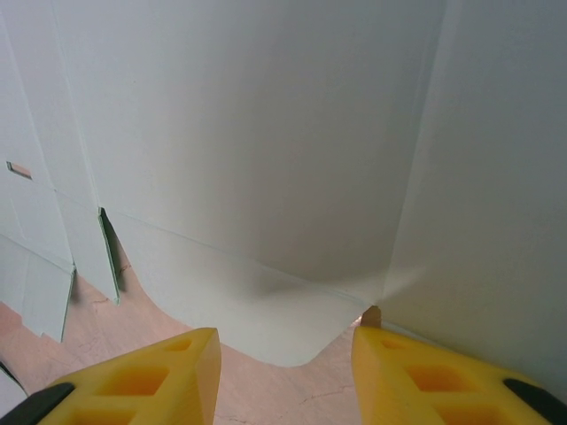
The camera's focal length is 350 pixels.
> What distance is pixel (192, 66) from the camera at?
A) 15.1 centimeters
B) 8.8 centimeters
B
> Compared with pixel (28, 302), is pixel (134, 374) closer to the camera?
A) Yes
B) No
A
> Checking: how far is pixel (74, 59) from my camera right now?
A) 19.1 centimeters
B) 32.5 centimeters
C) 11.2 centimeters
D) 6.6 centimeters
C
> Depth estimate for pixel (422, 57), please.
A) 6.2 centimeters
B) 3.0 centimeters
A
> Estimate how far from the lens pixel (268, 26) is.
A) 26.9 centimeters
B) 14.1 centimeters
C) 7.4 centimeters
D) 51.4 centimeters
C
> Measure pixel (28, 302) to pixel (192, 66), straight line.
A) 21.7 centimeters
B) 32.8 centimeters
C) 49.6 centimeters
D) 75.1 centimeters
A
